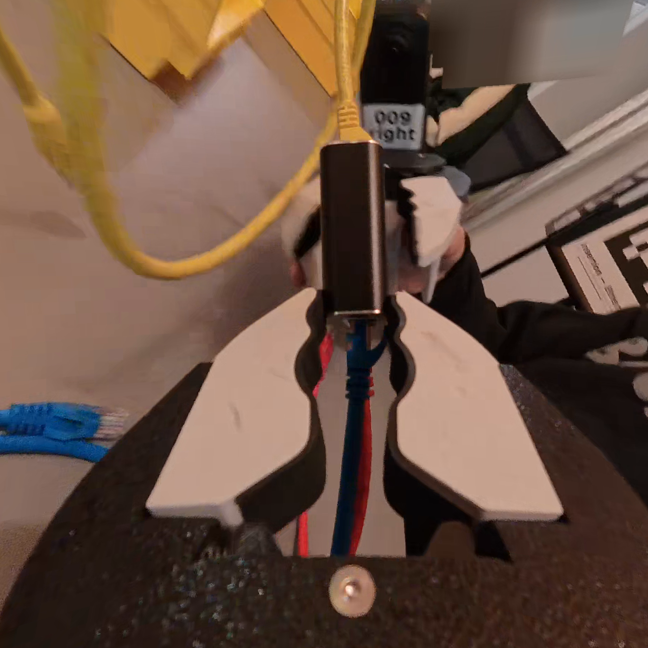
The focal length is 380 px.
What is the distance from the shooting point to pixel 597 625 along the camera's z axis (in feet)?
0.14

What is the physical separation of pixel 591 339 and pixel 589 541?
0.42m

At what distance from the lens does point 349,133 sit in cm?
14.0

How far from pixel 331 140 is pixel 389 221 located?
0.846 feet

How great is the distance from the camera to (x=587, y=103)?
3389 mm

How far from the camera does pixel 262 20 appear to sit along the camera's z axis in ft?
1.83

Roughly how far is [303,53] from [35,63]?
490 millimetres

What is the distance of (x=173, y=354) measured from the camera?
0.22 metres

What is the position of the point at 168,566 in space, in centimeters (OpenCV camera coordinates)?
(-2.2, 3.5, 5.7)

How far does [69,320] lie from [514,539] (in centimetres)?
19.9

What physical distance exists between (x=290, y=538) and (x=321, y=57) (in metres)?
0.67

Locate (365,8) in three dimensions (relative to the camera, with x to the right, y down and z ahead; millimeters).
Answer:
(21, -145, 177)

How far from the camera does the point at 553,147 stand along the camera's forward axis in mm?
1037

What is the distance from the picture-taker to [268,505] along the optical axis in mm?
67

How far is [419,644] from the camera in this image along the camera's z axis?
43mm

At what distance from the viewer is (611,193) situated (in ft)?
3.05

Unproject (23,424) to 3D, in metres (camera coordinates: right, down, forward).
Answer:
(-0.109, 0.037, 0.151)
